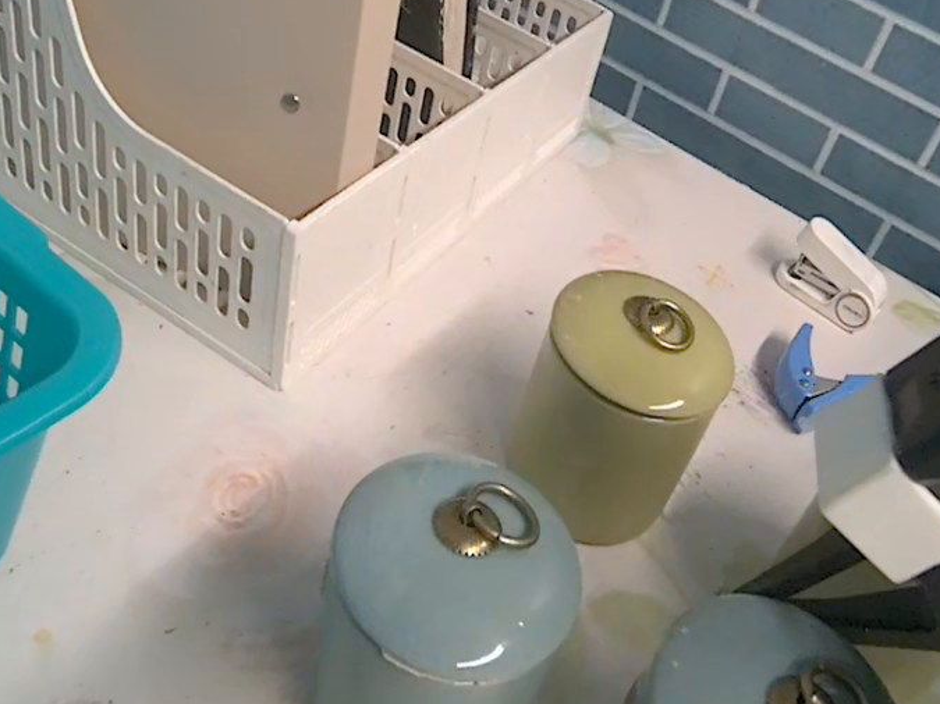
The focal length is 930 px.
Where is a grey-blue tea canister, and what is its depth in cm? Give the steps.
Location: (456, 560)
Endpoints: (323, 609), (554, 652)
Span in the image = √((554 - 323)² + (652 - 609)²) = 235 px
True span ≈ 7.0 cm
Distance from the camera = focal length × true span / span in the image = 930 × 7.0 / 235 = 27.7 cm
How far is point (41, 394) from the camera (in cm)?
27.4
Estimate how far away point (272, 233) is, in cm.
39.2
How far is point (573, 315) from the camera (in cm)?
38.1
